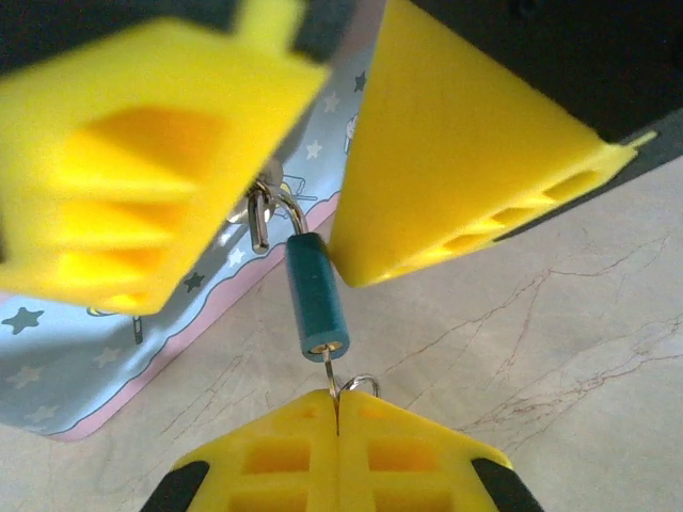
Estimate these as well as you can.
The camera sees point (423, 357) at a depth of 12.8 cm.
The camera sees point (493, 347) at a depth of 12.8 cm.
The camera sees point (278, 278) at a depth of 14.8 cm.
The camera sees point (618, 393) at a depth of 11.8 cm.
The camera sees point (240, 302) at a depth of 14.4 cm.
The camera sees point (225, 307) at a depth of 14.1 cm.
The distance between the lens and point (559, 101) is 4.6 cm.
